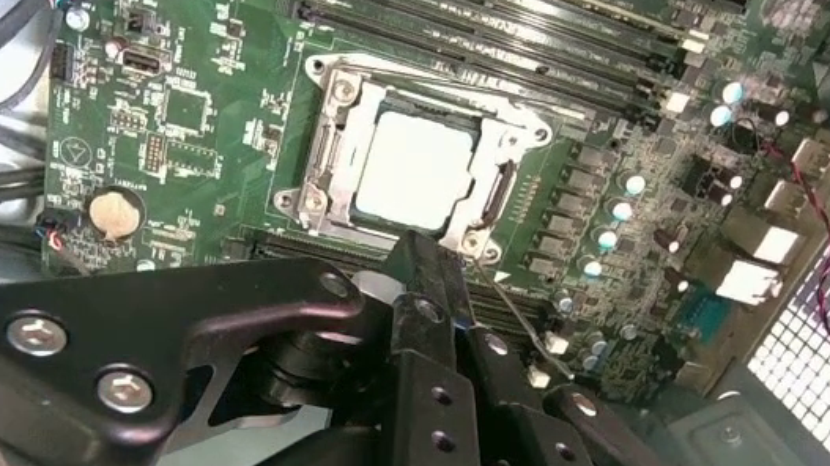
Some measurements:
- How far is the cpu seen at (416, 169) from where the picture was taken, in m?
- 0.252 metres.
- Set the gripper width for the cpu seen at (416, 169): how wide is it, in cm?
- 4.4 centimetres.
